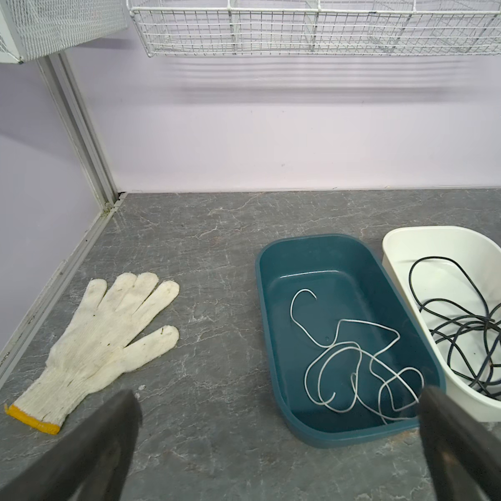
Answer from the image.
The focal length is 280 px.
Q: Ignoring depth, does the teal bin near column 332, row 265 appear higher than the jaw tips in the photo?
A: Yes.
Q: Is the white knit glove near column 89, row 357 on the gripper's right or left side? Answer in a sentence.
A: To line up with the white knit glove near column 89, row 357, the gripper must shift left.
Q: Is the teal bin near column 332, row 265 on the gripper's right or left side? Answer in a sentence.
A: To line up with the teal bin near column 332, row 265, the gripper must shift right.
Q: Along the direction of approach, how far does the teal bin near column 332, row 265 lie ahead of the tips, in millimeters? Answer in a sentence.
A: Depth-wise, along the approach, the teal bin near column 332, row 265 lies in front of the fingers by 316 mm.
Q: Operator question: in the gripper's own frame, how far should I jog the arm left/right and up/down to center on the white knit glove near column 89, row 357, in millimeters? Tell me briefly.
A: Move 218 mm left and 178 mm down.
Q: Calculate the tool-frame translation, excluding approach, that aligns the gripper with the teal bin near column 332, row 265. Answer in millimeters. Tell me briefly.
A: Shift 98 mm right and 132 mm down.
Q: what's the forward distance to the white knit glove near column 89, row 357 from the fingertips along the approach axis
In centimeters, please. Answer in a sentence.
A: The approach depth from the fingertips to the white knit glove near column 89, row 357 is about 19.0 cm.
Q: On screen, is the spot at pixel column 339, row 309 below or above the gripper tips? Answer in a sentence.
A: In the photo, the spot at pixel column 339, row 309 is above the gripper tips.
